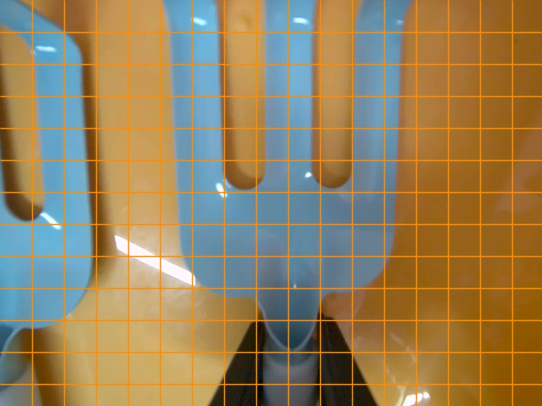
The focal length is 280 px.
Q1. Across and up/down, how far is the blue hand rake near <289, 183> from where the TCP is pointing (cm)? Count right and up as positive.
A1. (-0.3, 4.7)

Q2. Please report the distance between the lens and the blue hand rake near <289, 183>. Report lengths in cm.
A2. 8.5

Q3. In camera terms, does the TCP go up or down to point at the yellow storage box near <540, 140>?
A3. up

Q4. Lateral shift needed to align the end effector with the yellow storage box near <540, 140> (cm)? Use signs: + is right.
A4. 7.6

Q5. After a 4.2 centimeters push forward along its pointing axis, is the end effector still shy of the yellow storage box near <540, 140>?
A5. no

